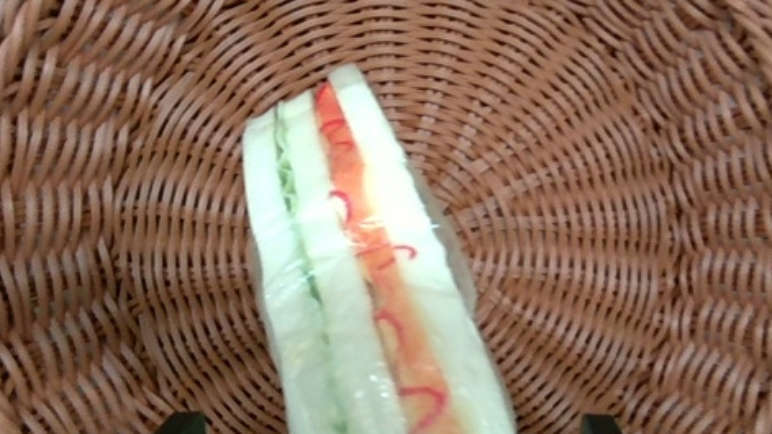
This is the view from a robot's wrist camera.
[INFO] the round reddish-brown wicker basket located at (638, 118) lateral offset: 89mm right
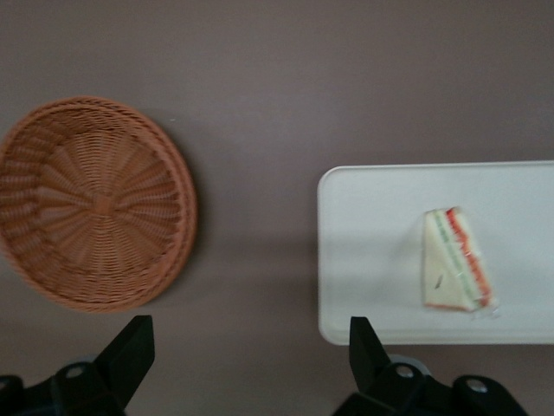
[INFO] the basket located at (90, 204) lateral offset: 263mm left
